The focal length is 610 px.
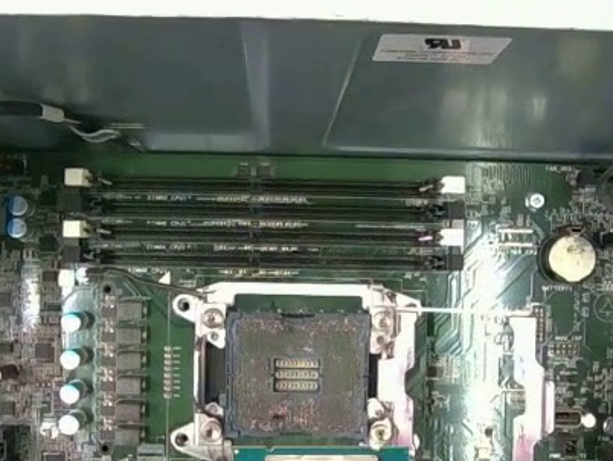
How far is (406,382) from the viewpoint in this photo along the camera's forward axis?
0.247m

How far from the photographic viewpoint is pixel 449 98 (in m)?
0.184

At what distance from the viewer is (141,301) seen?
0.247 meters

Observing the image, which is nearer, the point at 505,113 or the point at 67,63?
the point at 67,63

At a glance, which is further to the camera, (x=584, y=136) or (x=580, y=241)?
(x=580, y=241)

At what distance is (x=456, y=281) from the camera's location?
0.257 m

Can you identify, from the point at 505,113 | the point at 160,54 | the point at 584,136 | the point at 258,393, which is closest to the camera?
the point at 160,54

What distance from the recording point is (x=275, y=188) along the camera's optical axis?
0.254 meters

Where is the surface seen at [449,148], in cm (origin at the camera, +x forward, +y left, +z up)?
(24.7, -5.7, 3.2)

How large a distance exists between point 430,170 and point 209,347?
0.118 m

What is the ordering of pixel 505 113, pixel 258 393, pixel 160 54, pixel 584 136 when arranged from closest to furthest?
pixel 160 54, pixel 505 113, pixel 584 136, pixel 258 393

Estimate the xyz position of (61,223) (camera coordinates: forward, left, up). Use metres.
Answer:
(0.249, 0.102, 0.003)

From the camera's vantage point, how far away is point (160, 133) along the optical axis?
0.758 feet

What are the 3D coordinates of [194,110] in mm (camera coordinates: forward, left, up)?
(202, 37, 39)

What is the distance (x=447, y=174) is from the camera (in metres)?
0.259

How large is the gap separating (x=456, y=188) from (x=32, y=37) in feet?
0.533

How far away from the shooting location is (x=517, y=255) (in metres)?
0.259

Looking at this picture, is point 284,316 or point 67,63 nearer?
point 67,63

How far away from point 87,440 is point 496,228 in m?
0.194

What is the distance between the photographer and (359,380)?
24.7cm

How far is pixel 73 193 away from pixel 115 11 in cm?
14.5

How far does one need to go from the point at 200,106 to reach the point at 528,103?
0.330 ft
